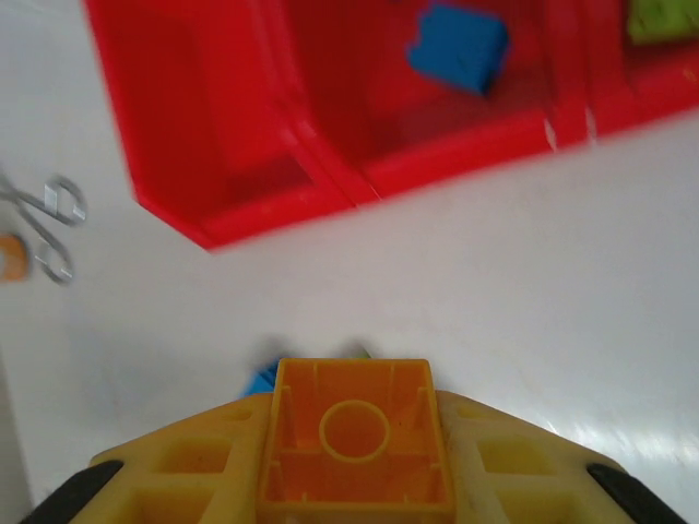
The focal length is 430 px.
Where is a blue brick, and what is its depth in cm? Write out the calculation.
Pixel: (459, 46)
Edges: (419, 30), (501, 62)
Span in pixels = sqrt((501 - 419)^2 + (62 - 30)^2) = 88 px
Actual span: about 4.5 cm
Depth = focal length * actual span / span in pixels = 430 * 4.5 / 88 = 22.0 cm
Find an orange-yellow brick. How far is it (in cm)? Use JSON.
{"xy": [352, 431], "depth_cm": 8.2}
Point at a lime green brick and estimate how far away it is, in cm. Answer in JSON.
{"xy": [661, 20], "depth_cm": 18.7}
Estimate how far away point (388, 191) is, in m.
0.234
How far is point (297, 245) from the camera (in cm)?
30.5
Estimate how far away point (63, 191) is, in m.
0.410
